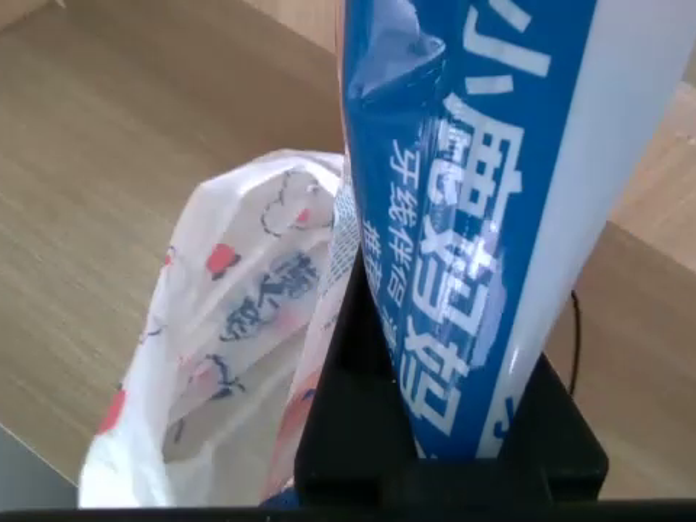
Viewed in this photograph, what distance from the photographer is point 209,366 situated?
34.6 cm

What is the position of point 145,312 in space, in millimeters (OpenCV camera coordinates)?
(-160, 41, 384)

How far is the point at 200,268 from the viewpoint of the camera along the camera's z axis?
344 millimetres

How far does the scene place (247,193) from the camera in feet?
1.132

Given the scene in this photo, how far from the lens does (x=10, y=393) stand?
351mm

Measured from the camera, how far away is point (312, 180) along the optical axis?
0.351 m

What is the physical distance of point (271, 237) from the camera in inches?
14.20

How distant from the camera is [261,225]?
356 mm

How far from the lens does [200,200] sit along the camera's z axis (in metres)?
0.340

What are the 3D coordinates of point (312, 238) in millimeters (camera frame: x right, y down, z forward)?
(-27, -18, 367)

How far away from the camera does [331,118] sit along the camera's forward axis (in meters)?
0.483
